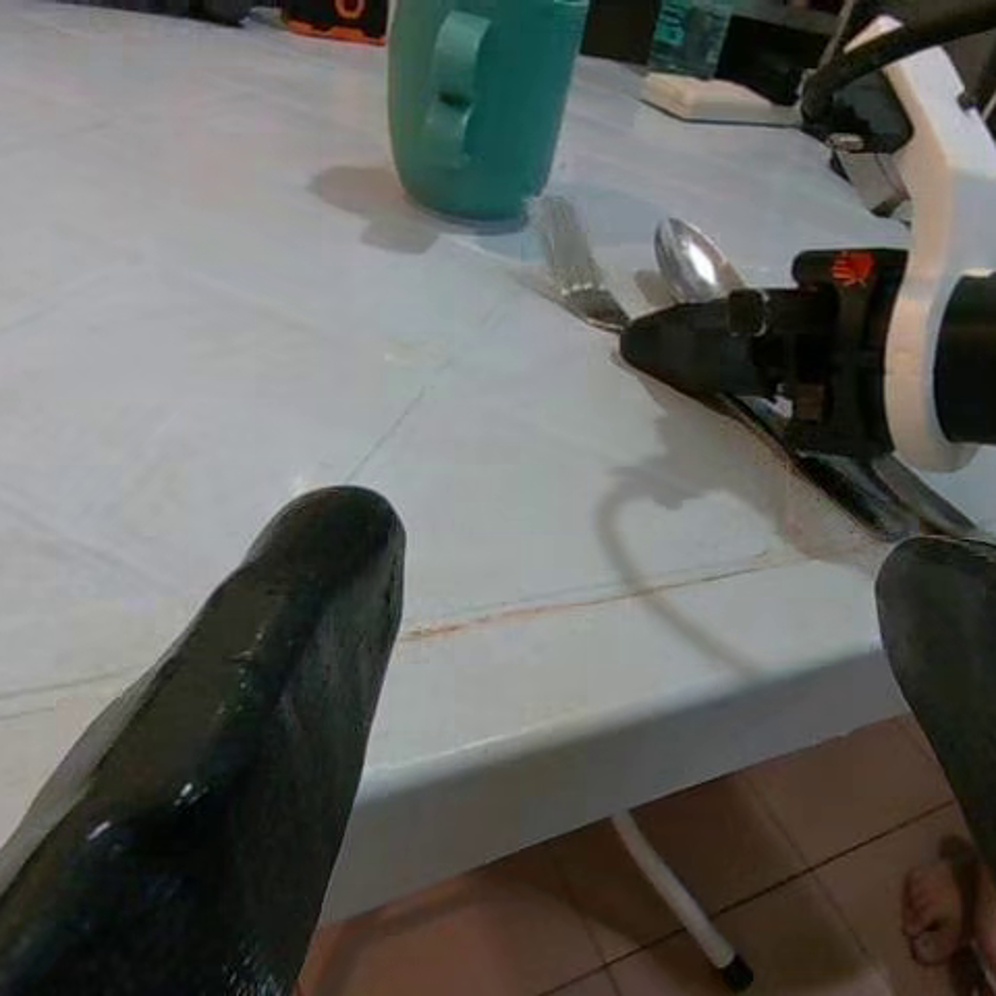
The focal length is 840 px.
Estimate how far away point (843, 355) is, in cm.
22.3
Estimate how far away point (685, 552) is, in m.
0.21
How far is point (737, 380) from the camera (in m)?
0.26
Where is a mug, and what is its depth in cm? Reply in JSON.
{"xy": [472, 104], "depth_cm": 32.5}
